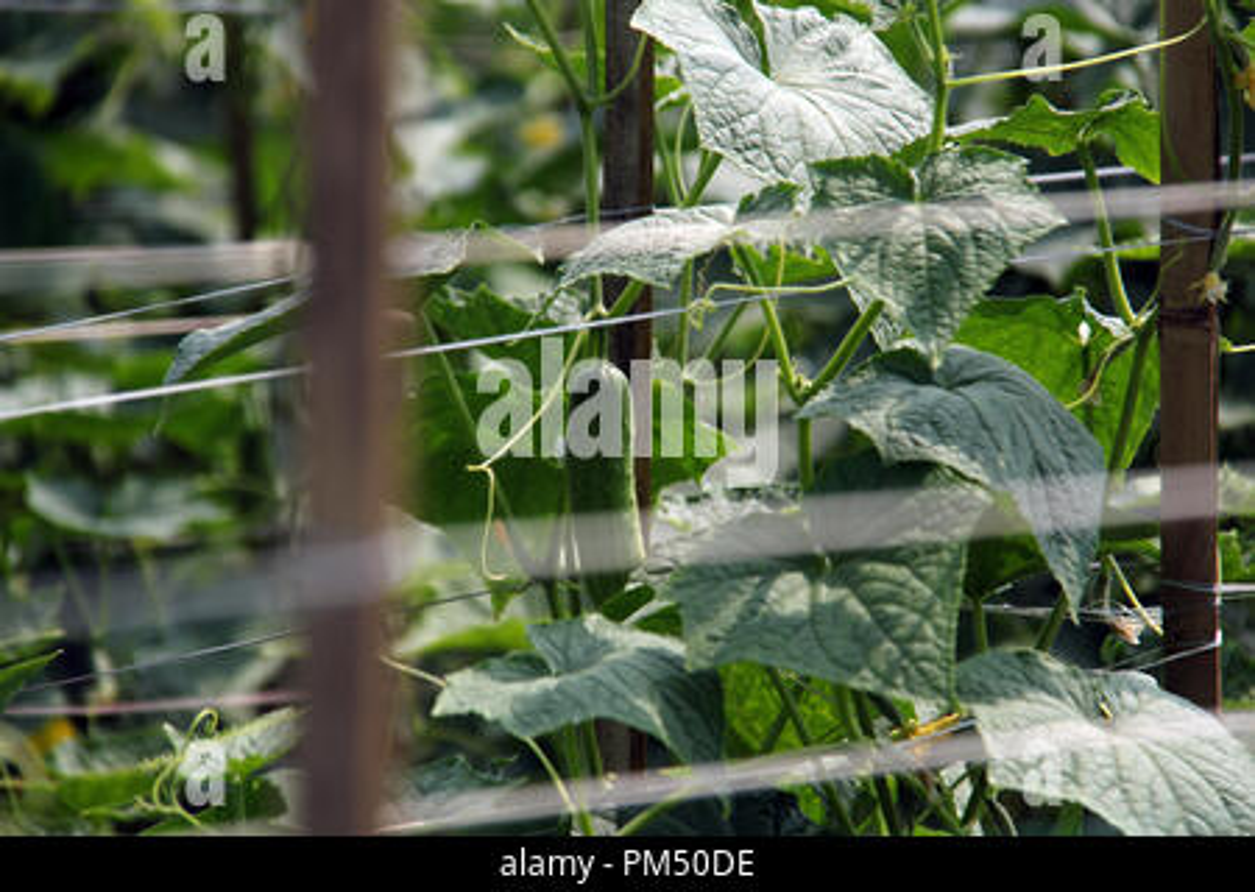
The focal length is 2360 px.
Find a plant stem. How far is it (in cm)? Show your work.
Location: (1080, 62)
Edges: (952, 85), (1206, 23)
Span in pixels = sqrt((1206 - 952)^2 + (85 - 23)^2) = 261 px
Actual span: about 13.7 cm
Distance = focal length * actual span / span in pixels = 2360 * 13.7 / 261 = 123.9 cm
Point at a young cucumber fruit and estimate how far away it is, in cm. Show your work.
Location: (603, 483)
Edges: (598, 360), (606, 600)
Span in pixels = sqrt((606 - 598)^2 + (600 - 360)^2) = 240 px
Actual span: about 12.9 cm
Distance = focal length * actual span / span in pixels = 2360 * 12.9 / 240 = 126.8 cm
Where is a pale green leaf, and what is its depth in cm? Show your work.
Location: (835, 589)
Edges: (662, 595), (960, 575)
Span in pixels = sqrt((960 - 662)^2 + (595 - 575)^2) = 299 px
Actual span: about 14.3 cm
Distance = focal length * actual span / span in pixels = 2360 * 14.3 / 299 = 112.9 cm
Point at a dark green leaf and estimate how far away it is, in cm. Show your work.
Location: (985, 441)
Edges: (865, 366), (1100, 514)
Span in pixels = sqrt((1100 - 865)^2 + (514 - 366)^2) = 278 px
Actual span: about 13.5 cm
Distance = focal length * actual span / span in pixels = 2360 * 13.5 / 278 = 114.6 cm
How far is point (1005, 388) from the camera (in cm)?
118.4
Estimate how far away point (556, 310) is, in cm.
143.1
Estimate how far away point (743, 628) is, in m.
1.114
